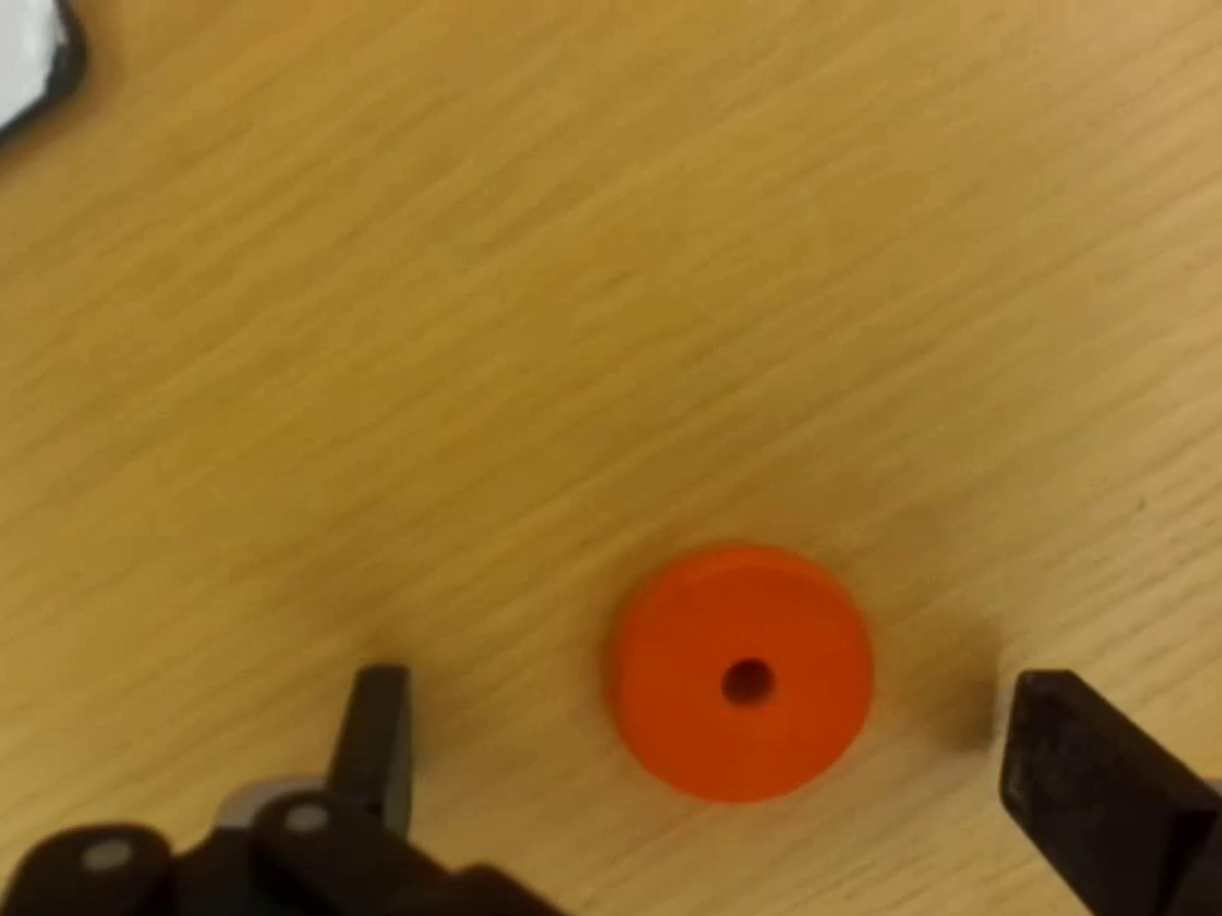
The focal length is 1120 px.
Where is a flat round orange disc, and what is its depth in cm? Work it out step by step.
Location: (738, 735)
Endpoints: (612, 723), (865, 622)
Apparent span = sqrt((865 - 612)^2 + (723 - 622)^2) = 272 px
Real span: about 3.5 cm
Depth = focal length * real span / apparent span = 1120 * 3.5 / 272 = 14.4 cm
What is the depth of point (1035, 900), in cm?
17.1
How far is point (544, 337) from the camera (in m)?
0.143
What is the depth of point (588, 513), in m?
0.150
